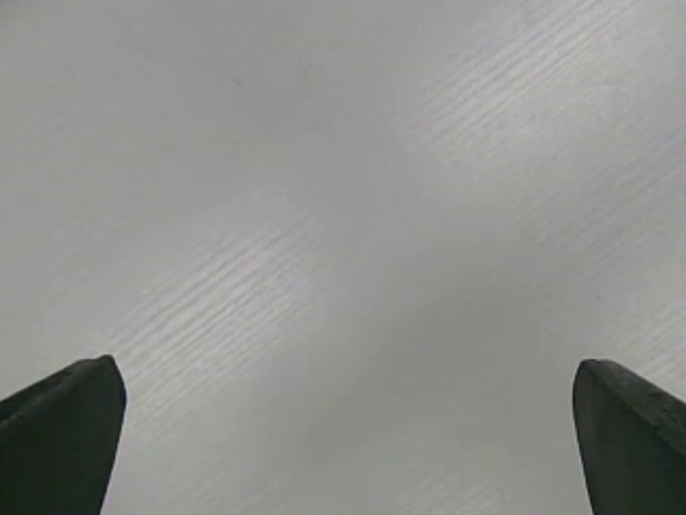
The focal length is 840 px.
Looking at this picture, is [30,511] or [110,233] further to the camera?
[110,233]

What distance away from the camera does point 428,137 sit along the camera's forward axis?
0.36 m

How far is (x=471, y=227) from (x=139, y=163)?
14.4cm

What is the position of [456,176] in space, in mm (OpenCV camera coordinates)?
(49, -35, 362)

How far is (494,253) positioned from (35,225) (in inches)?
7.71

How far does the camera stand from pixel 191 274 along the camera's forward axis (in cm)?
35.8

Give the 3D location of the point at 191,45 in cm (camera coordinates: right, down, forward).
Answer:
(-6.5, -9.1, 36.4)

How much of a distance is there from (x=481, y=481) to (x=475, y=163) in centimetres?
13.7

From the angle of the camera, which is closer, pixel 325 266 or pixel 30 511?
pixel 30 511

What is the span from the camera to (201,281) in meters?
0.36

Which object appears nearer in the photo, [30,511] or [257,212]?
[30,511]

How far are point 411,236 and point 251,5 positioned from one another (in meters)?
0.12

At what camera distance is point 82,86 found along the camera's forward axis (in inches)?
14.28

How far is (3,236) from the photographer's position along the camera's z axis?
14.11 inches

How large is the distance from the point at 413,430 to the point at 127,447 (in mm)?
121

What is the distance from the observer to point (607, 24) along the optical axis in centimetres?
36.7

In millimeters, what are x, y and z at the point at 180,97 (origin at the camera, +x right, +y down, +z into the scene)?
(-69, -68, 363)

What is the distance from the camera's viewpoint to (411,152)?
1.188ft

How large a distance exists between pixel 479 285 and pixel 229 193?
0.374 feet

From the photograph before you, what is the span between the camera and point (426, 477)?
0.35 meters

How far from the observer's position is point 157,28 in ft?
1.20
